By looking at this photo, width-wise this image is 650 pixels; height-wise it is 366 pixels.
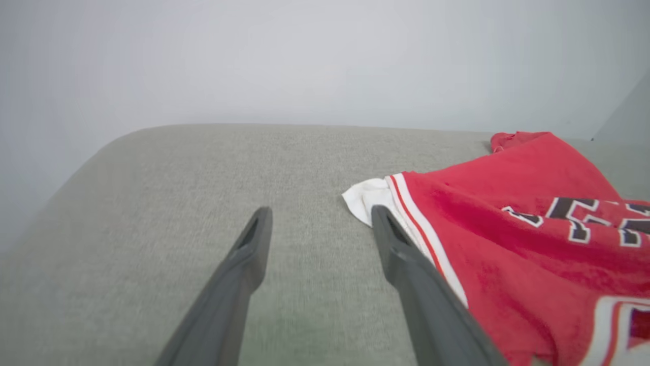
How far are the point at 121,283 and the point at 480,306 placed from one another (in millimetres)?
267

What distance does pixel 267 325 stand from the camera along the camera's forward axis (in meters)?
0.169

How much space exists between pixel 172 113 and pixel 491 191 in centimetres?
57.2

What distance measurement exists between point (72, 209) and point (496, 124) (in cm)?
73.8

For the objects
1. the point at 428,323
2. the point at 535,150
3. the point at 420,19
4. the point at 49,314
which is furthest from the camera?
the point at 420,19

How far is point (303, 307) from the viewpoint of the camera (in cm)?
17.7

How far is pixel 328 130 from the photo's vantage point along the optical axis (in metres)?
0.356

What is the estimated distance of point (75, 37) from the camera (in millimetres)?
404

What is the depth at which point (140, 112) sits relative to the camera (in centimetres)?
51.7

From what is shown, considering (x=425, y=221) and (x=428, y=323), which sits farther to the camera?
(x=425, y=221)

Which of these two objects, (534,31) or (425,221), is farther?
(534,31)

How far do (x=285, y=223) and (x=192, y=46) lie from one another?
0.393 metres

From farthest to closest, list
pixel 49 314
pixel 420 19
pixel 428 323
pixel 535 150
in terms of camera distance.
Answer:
1. pixel 420 19
2. pixel 535 150
3. pixel 49 314
4. pixel 428 323

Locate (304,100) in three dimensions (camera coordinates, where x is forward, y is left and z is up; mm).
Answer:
(515, 37, 152)

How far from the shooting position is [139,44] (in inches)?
16.95

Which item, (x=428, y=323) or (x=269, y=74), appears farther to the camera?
(x=269, y=74)

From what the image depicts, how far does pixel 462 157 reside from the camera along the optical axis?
1.028ft

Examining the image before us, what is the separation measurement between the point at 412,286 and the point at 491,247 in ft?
0.571

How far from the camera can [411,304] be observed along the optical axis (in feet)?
0.229

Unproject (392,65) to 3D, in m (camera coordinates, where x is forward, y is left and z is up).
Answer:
(0.473, -0.132, 0.207)

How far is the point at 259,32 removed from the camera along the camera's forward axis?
1.404ft

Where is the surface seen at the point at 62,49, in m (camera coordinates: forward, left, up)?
(0.416, 0.454, 0.221)

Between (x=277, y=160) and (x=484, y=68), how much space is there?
0.450 metres
